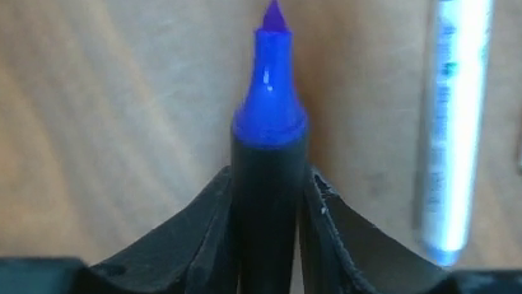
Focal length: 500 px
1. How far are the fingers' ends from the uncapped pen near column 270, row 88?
50 mm
